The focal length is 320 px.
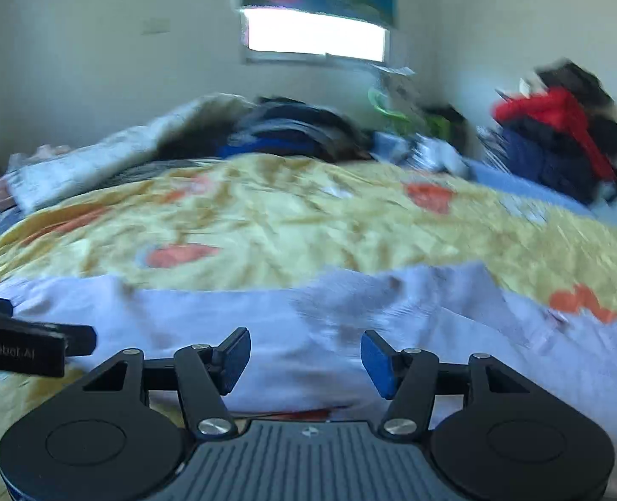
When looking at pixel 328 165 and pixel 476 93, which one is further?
pixel 476 93

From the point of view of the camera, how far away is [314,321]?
0.735 feet

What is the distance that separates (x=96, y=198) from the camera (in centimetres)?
49.6

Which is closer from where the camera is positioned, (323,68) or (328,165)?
(328,165)

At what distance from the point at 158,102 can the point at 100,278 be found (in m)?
1.79

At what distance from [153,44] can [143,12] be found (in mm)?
247

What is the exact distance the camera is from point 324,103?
81.13 inches

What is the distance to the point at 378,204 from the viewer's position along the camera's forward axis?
422 millimetres

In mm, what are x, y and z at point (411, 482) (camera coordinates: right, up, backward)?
(17, -38, -40)

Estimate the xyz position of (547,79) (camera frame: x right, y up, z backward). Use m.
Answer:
(1.209, 0.883, -1.079)

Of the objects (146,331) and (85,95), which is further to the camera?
(85,95)

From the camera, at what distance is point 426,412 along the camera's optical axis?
0.196 ft

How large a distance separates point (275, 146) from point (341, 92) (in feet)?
5.67

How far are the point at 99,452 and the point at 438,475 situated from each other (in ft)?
0.20

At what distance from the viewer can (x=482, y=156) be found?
2009mm

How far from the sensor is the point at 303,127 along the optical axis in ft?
2.02

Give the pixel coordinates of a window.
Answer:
(313, 36)

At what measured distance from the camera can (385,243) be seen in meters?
0.34
